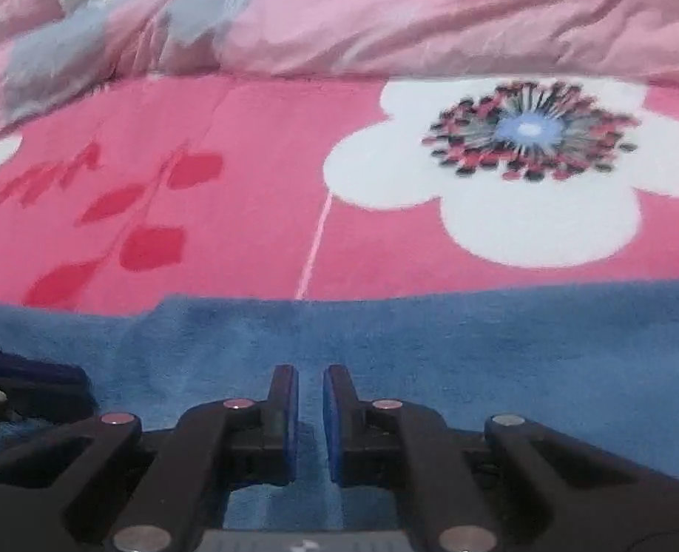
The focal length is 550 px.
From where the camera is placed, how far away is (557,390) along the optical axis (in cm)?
16.8

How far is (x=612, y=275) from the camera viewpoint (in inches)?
8.44

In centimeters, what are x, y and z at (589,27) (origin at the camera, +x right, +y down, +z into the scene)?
(18.7, -18.0, 34.9)

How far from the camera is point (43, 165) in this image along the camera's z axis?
475 mm

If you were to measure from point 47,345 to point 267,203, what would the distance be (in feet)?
0.495

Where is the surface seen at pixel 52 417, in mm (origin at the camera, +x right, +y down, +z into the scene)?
(-121, 62, 209)

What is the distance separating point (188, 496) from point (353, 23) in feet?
1.418

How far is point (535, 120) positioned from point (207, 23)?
353 millimetres

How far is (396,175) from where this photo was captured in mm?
316

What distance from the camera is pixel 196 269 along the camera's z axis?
29.0 cm

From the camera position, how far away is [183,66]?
55.4 cm

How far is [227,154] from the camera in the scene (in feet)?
1.269

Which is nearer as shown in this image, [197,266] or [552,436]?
[552,436]

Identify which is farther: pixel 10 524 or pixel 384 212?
pixel 384 212

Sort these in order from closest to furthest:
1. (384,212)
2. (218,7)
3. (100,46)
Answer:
(384,212) < (218,7) < (100,46)

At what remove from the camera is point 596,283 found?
18.7 cm

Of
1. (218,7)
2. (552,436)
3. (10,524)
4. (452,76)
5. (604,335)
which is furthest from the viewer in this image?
(218,7)

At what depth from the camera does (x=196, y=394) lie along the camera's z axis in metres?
0.199

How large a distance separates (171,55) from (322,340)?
1.562 feet

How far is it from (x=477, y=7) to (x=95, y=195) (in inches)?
12.85

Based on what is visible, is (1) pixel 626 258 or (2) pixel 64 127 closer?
(1) pixel 626 258

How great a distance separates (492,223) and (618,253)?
0.064 m

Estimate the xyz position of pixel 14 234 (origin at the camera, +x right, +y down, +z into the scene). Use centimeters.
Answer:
(-25.2, -3.0, 37.7)
